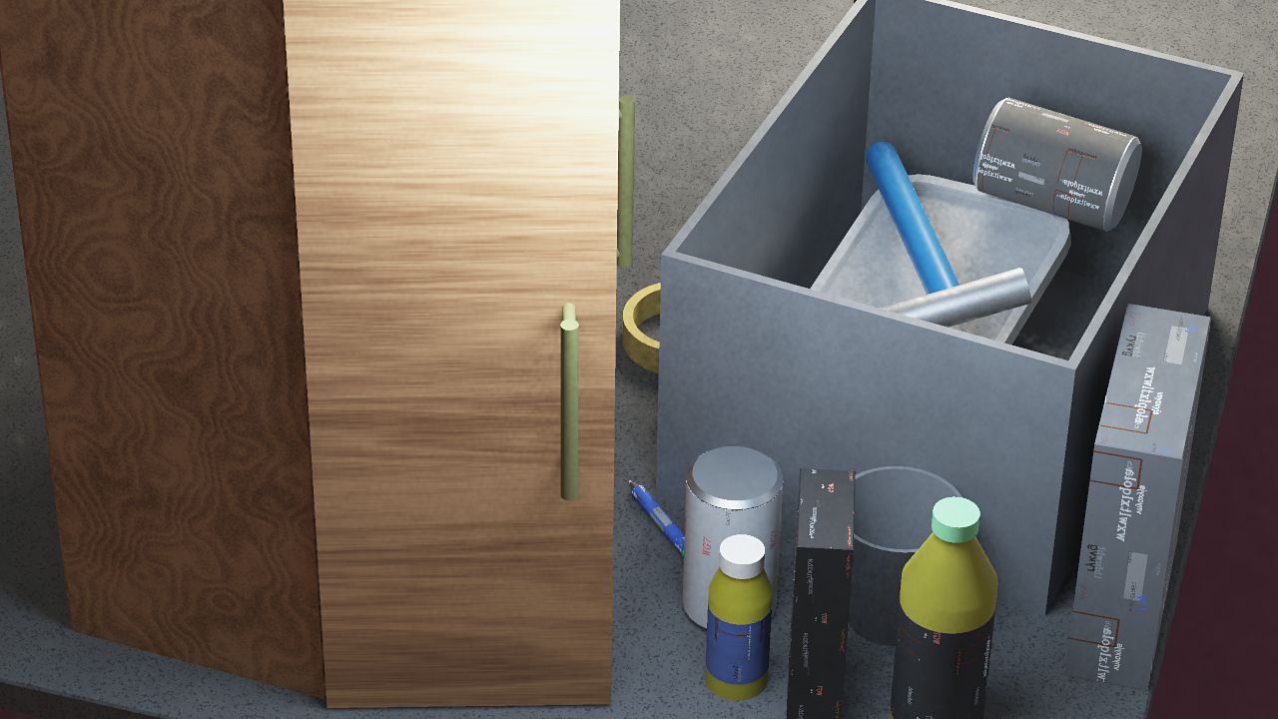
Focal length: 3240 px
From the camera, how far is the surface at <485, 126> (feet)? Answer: 6.2
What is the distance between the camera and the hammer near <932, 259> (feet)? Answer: 7.7
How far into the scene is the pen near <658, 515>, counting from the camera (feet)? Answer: 7.7
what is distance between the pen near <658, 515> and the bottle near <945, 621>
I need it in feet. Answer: 1.0
